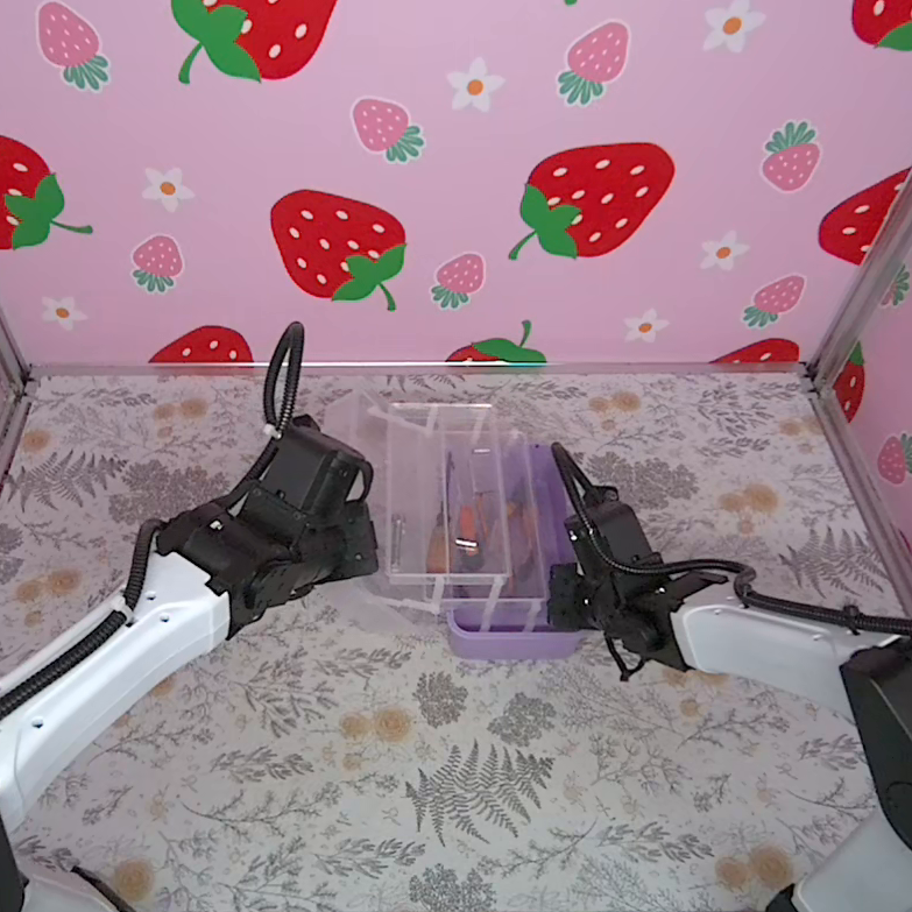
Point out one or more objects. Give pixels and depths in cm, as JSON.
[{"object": "purple plastic tool box", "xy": [503, 492], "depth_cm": 91.2}, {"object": "large orange handled screwdriver", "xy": [469, 556], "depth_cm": 91.2}]
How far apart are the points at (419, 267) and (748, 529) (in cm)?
54.3
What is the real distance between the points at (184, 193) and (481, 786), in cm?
77.7
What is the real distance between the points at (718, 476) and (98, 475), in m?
0.822
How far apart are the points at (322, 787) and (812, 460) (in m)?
0.775
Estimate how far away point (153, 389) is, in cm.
122.1
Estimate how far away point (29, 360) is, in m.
1.275
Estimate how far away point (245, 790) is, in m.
0.866
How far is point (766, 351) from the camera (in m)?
1.269
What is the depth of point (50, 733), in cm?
45.7
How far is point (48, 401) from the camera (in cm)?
121.2
